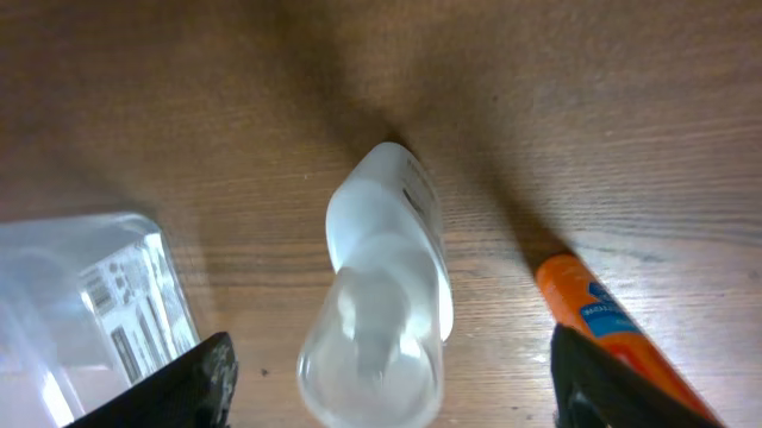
I need to center on the orange tube. Shift left or right? Tell me briefly.
=> For the orange tube, it's right.
How far into the scene is the orange tube, counting from the camera? Roughly is fine. Tell me briefly.
=> Approximately 0.16 meters.
